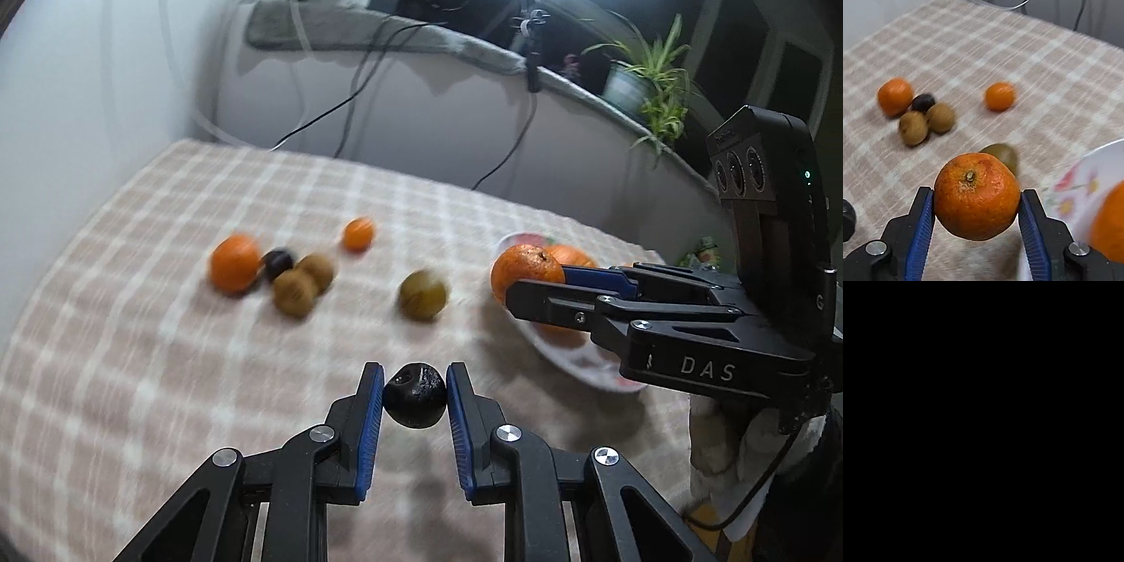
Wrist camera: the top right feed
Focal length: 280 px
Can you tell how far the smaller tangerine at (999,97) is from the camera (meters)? Depth: 0.244 m.
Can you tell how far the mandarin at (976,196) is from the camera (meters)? Depth: 0.105 m.
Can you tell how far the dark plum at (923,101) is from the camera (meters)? Depth: 0.254 m.
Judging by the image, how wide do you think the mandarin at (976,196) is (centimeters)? About 3.7 cm across.
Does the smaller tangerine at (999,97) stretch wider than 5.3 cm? no
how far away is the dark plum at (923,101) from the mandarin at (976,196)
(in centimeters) About 16.5 cm, straight-line.
